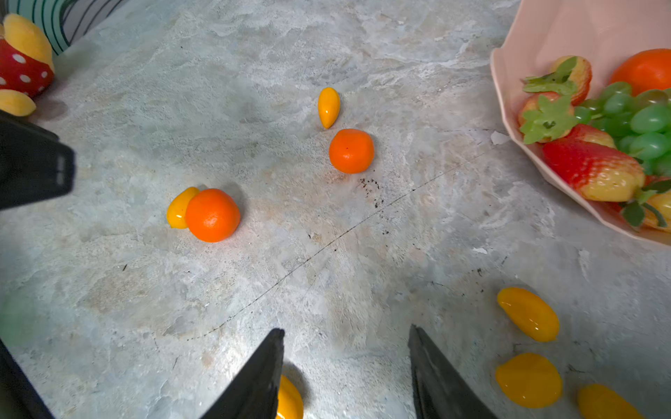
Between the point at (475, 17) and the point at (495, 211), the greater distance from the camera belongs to the point at (475, 17).
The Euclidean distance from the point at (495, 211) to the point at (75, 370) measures 0.376 meters.
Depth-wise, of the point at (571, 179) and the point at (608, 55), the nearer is the point at (571, 179).
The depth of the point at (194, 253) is 0.217 meters.
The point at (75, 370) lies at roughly 0.191 meters from the camera.
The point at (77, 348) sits 0.196 meters from the camera.
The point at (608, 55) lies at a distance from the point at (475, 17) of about 0.145 meters.
